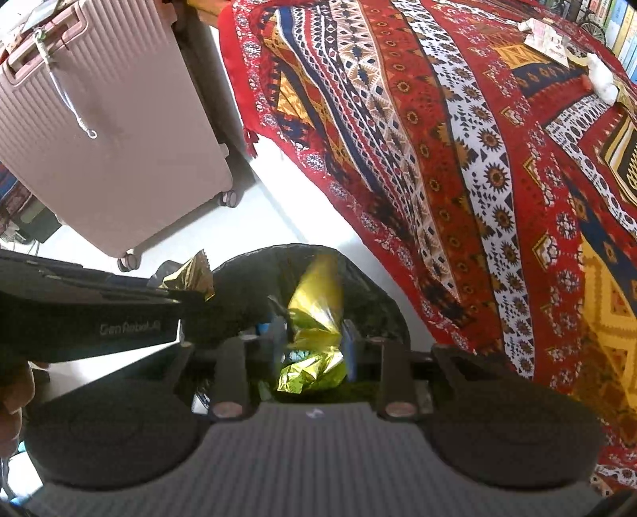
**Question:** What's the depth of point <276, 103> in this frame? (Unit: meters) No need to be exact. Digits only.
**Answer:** 0.32

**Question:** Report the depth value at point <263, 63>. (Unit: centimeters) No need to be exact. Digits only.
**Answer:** 29

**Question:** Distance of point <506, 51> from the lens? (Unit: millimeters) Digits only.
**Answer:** 193

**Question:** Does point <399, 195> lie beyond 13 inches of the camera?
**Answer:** no

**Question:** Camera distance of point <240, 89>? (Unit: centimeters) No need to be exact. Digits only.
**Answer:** 38

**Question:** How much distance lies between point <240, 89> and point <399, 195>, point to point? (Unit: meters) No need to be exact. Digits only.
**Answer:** 0.30

